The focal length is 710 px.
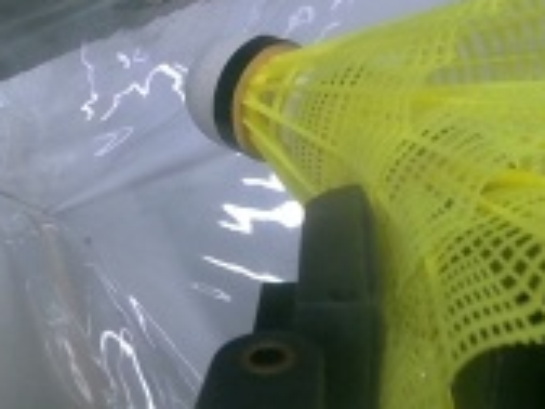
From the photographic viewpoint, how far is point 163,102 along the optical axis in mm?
288

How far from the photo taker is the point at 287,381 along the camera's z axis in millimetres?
66

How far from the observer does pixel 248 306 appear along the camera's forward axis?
24.6cm

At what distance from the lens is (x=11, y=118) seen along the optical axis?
29.2 cm

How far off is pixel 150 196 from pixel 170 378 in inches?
2.75

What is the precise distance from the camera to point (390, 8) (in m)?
0.299

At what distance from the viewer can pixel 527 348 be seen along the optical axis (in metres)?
0.072

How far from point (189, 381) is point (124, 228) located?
63 millimetres

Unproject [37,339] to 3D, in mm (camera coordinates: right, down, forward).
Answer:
(-79, 46, 248)

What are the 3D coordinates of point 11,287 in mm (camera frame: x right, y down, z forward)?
(-91, 29, 258)

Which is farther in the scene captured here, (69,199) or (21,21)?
(21,21)

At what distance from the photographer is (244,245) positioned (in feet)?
0.842

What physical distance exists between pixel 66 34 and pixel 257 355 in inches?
10.44

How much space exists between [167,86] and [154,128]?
0.020 m

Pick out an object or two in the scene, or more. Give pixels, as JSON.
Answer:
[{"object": "yellow plastic mesh shuttlecock", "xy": [494, 202]}]

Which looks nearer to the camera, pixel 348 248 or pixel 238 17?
pixel 348 248

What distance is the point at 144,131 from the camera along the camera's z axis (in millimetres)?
283

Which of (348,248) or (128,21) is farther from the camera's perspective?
(128,21)
